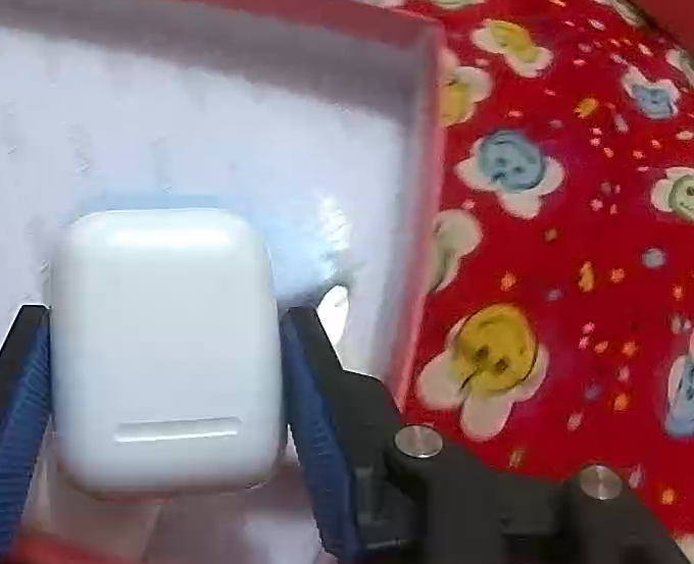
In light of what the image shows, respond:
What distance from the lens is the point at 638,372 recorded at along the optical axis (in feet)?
0.587

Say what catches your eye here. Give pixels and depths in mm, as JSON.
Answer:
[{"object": "white earbud case", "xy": [165, 353], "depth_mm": 103}]

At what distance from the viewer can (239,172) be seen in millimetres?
189

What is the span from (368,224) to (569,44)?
0.149m

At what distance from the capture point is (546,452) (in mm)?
173

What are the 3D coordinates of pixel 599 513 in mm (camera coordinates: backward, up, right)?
(-76, -32, 35)

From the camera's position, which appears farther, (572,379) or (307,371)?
(572,379)

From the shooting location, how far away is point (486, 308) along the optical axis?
7.44 inches

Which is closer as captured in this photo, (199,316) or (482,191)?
(199,316)

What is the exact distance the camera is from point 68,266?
0.104 meters

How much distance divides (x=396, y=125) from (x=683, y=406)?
0.139m

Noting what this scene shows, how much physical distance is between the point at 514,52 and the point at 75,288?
21.5 cm

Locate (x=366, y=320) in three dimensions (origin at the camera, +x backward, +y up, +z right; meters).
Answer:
(-0.180, -0.011, 0.006)

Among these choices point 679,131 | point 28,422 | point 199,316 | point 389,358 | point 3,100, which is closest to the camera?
point 28,422

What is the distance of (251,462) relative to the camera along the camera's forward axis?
10.2cm

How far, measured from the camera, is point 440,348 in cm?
18.4

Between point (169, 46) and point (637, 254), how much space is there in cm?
17.9

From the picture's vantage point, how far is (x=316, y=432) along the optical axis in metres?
0.094
